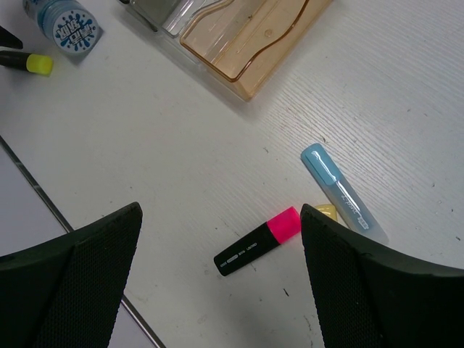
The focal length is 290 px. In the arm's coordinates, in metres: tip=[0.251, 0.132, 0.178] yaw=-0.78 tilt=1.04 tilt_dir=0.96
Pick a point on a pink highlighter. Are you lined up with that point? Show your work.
Pink highlighter: at (257, 241)
Spot straight below the gripper: (269, 213)
Gap right in the picture ≈ -0.011 m
Gap up in the picture ≈ -0.030 m
Picture right, in the arm's axes = (cos(yaw), sin(yaw)) = (cos(-0.78), sin(-0.78)) = (0.711, -0.703)
Picture up, in the arm's axes = (-sin(yaw), cos(yaw)) = (0.703, 0.711)
Move = gap right × picture right + gap up × picture up = -0.011 × (0.711, -0.703) + (-0.030) × (0.703, 0.711) = (-0.029, -0.014) m
Goal = tip + move = (0.251, 0.132) + (-0.029, -0.014) = (0.222, 0.118) m
Length of the move = √((-0.029)² + (-0.014)²) = 0.032 m
Lined up (within 0.02 m)? 0.032 ≥ 0.02, so no
